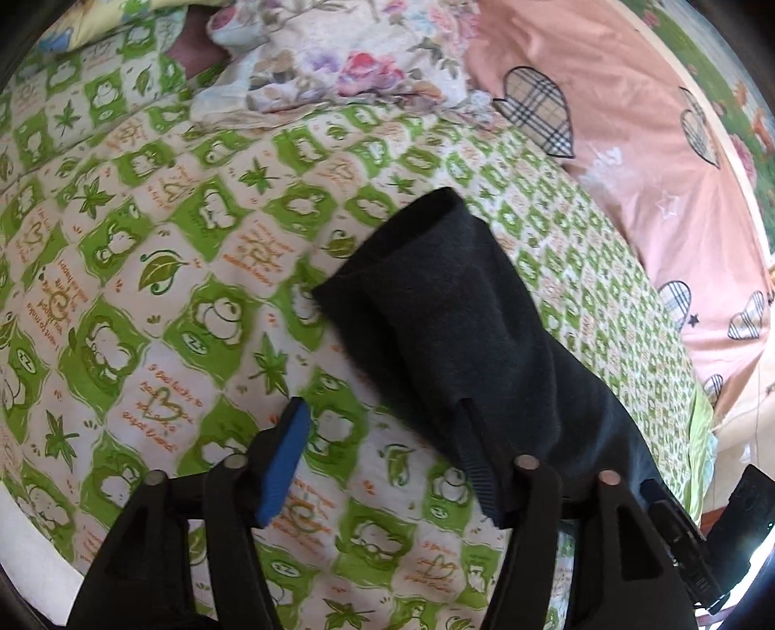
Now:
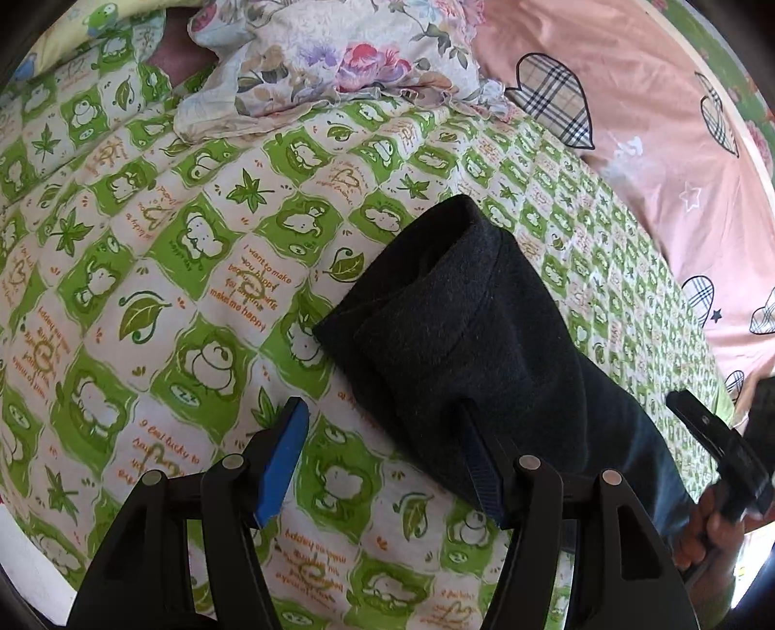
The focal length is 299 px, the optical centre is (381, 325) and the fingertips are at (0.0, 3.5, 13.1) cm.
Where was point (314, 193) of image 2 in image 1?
[314, 182]
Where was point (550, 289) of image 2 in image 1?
[523, 279]
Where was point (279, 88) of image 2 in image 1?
[286, 89]
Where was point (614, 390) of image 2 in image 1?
[584, 372]
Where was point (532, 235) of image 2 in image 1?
[507, 232]
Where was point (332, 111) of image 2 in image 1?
[331, 113]
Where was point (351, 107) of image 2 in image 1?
[348, 110]
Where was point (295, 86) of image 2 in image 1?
[301, 89]
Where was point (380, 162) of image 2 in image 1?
[372, 160]
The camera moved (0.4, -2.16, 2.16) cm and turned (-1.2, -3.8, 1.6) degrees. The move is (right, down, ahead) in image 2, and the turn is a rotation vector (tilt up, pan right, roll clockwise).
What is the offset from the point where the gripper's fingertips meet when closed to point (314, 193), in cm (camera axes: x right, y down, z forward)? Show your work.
In image 1: (314, 182)
Lens distortion: too large to triangulate
Depth ≈ 16.5 cm
Right of the camera ≈ -4.1 cm
Down from the camera ≈ -8.0 cm
From the fingertips = (right, down, depth) - fingertips = (-4.1, -8.0, 16.5) - (0.0, 3.5, 13.1) = (-4.1, -11.5, 3.4) cm
Is that point where the fingertips would close? no
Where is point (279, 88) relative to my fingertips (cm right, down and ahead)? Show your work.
In image 1: (286, 89)
Lens distortion: too large to triangulate
Depth ≈ 16.6 cm
Right of the camera ≈ -7.9 cm
Down from the camera ≈ -18.2 cm
From the fingertips = (right, down, depth) - fingertips = (-7.9, -18.2, 16.6) - (0.0, 3.5, 13.1) = (-7.9, -21.7, 3.5) cm
Is that point where the fingertips would close? no
